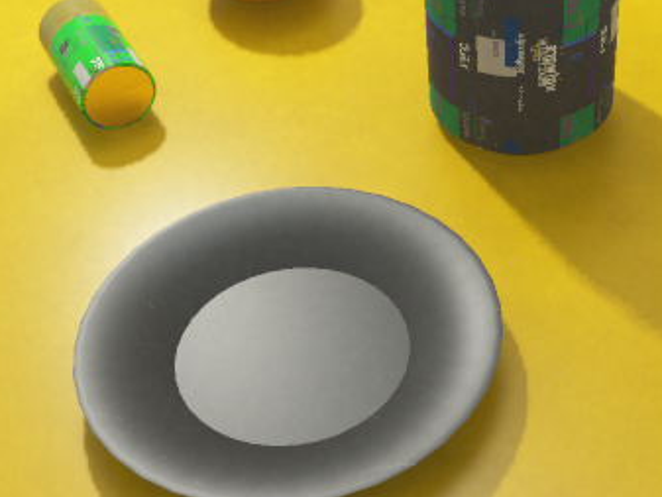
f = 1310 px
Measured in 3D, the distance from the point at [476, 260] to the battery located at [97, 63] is 188 mm.
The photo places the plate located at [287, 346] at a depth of 464 mm.
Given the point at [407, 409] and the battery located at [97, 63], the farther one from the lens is the battery located at [97, 63].
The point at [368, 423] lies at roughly 434 mm from the camera.
